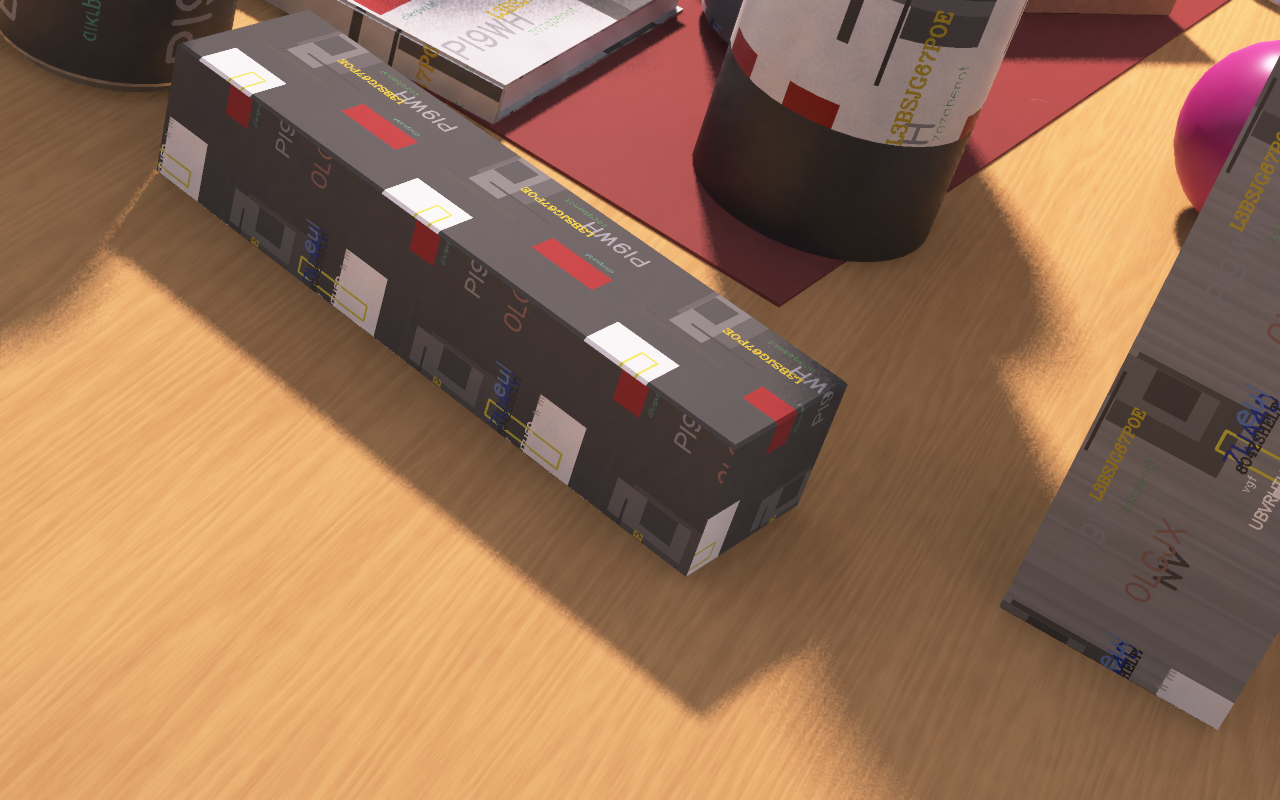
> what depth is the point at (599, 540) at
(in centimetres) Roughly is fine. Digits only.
49
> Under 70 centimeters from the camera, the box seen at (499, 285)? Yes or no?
yes
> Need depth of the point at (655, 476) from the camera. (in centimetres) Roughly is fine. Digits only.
48
